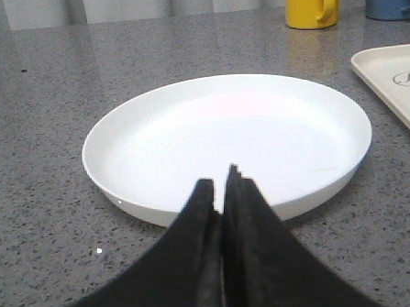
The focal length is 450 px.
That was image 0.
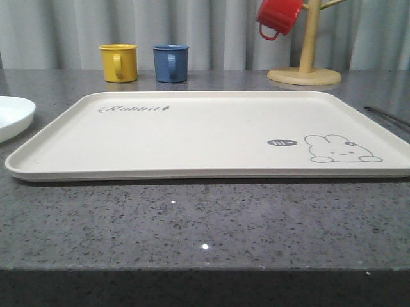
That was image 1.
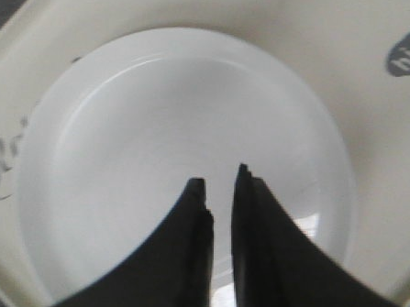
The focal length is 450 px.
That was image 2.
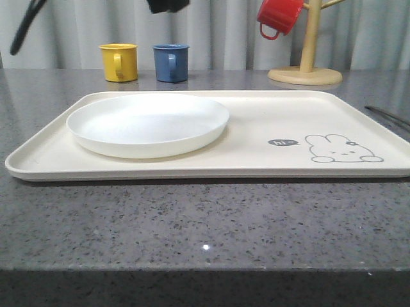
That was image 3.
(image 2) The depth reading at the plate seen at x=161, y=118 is 262 mm.
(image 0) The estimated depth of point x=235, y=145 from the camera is 314 mm.
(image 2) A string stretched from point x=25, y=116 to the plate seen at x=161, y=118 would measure 82 mm.
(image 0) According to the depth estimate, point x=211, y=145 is 317 mm from the camera.
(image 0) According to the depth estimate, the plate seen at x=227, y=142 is 318 mm from the camera.
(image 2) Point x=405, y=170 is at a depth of 246 mm.
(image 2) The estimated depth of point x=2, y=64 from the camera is 273 mm.
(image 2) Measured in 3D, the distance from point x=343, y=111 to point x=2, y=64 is 203 mm.
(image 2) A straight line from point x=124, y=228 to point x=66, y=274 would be 39 mm long.
